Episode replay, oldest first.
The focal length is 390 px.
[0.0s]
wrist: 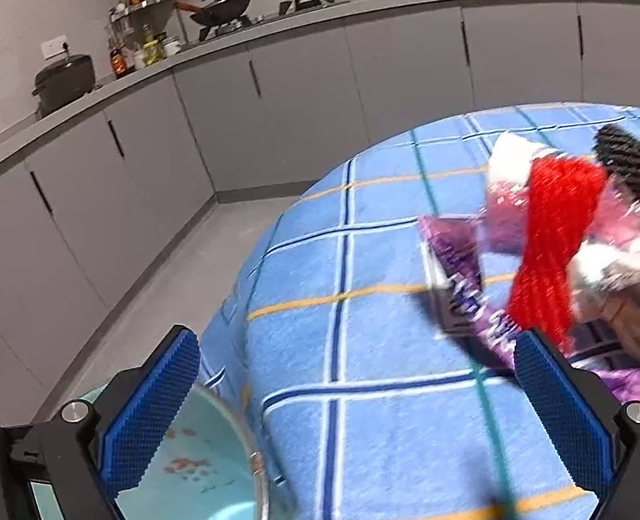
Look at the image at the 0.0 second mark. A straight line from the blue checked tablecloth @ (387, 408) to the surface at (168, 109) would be 1.70 m long.
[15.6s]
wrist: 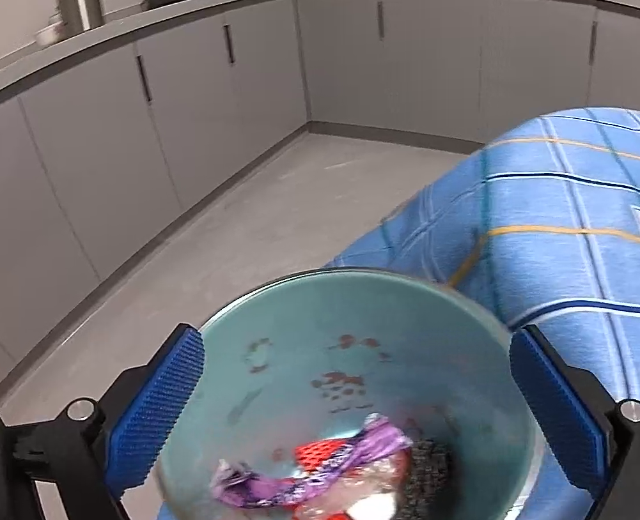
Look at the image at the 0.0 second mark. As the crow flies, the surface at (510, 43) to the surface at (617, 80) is 0.45 m.
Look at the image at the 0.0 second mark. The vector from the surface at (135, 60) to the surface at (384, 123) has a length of 1.30 m.
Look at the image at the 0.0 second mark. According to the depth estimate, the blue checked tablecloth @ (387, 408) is 0.19 m from the camera.
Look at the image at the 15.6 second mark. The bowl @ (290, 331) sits 0.31 m from the camera.
